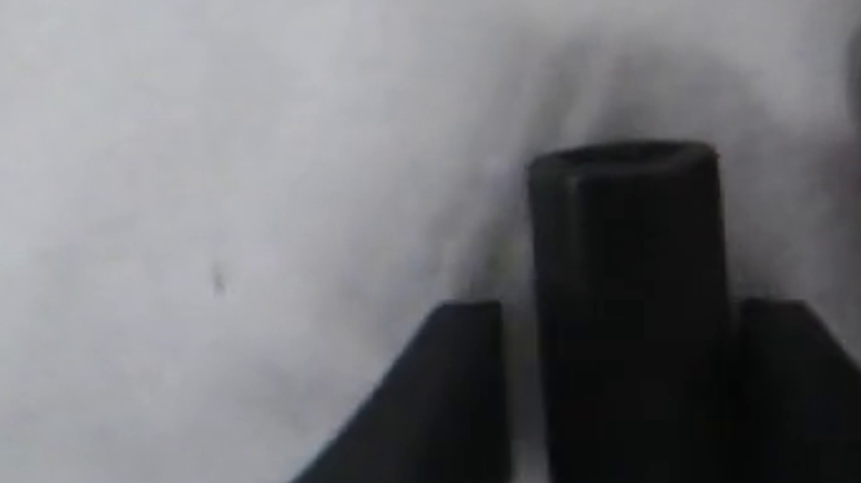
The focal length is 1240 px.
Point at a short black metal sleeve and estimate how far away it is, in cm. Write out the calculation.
Location: (630, 250)
Endpoints: (543, 353), (731, 339)
Apparent size = √((731 − 543)² + (353 − 339)²) = 189 px
Actual size ≈ 1.7 cm
Depth = focal length × actual size / apparent size = 1240 × 1.7 / 189 = 11.2 cm
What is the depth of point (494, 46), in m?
0.12
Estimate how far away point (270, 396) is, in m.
0.13
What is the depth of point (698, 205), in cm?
10.7
